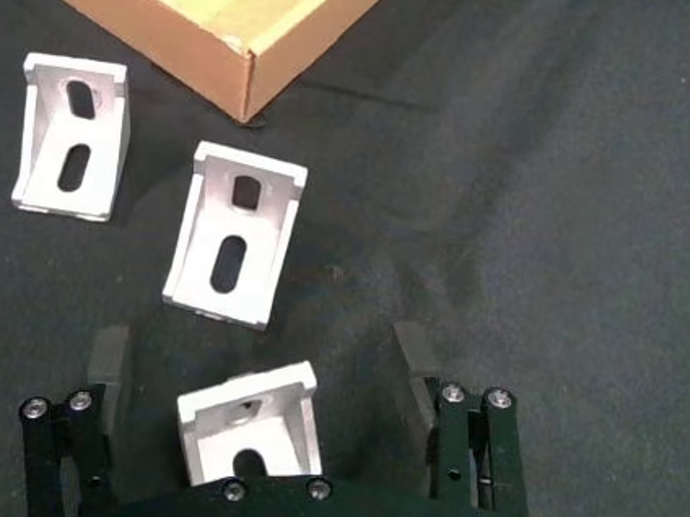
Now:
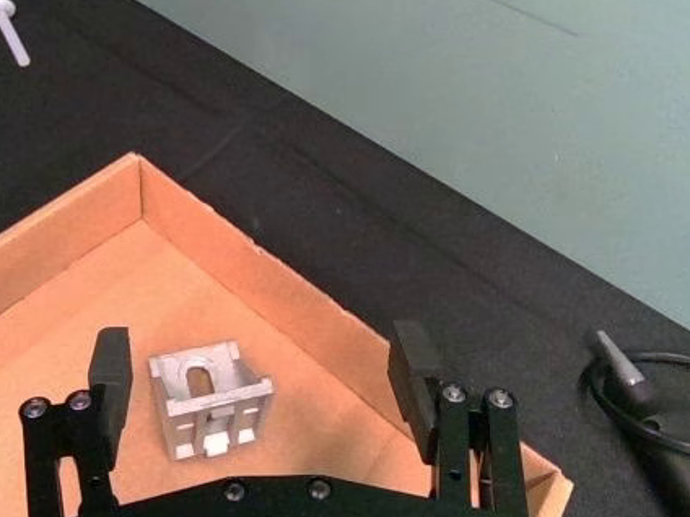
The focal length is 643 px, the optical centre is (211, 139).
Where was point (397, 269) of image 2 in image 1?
out of view
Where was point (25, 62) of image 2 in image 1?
out of view
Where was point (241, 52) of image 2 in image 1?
out of view
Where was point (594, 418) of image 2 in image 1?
out of view
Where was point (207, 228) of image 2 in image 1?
out of view
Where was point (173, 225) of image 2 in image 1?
out of view
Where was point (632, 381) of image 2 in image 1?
out of view
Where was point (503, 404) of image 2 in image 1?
on the gripper
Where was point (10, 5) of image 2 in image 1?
out of view
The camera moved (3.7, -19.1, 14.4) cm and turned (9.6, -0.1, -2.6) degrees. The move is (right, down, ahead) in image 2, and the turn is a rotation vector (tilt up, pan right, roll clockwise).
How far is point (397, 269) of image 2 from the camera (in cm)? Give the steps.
Same point in image 1: out of view, so can't triangulate
Depth by eye ≈ 30.0 cm
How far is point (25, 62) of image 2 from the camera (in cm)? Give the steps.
Same point in image 1: out of view, so can't triangulate
Depth by eye ≈ 38.4 cm
